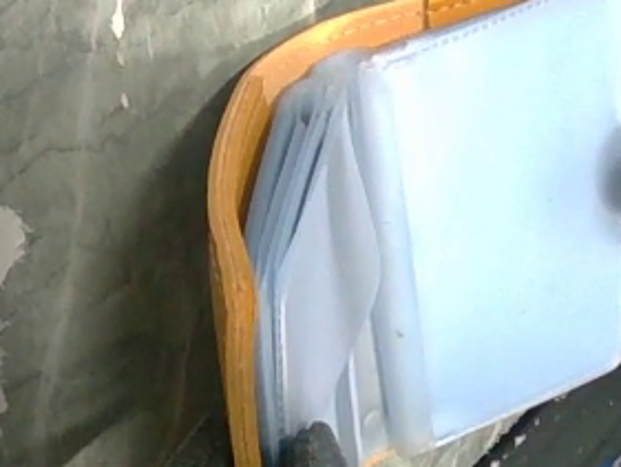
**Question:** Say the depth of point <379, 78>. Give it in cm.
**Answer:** 16.8 centimetres.

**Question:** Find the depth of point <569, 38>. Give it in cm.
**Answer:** 18.7 centimetres.

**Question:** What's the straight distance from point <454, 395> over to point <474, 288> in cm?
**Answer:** 2.5 centimetres.

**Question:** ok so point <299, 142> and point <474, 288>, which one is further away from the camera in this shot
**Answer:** Point <474, 288>.

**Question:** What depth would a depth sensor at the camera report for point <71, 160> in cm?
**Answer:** 13.5 centimetres.

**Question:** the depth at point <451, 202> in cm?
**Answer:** 18.7 centimetres.

